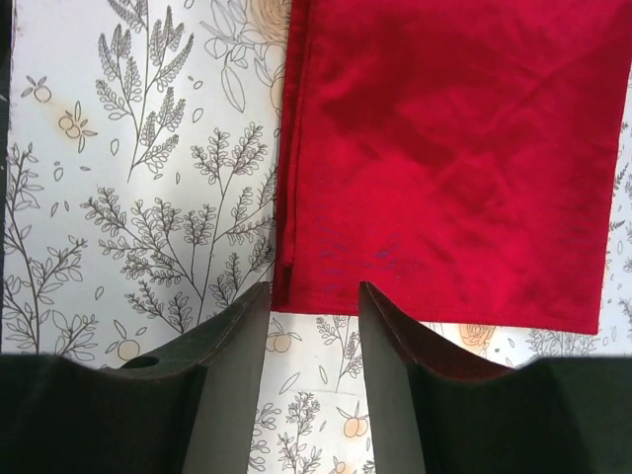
Of the spot at pixel (441, 148) and the spot at pixel (284, 217), the one farther from the camera is the spot at pixel (441, 148).
Compared with the spot at pixel (306, 259), the spot at pixel (587, 147) is farther from the lens by 7.1 cm.
From where the picture was taken, the spot at pixel (307, 456) is about 20.2 cm away.
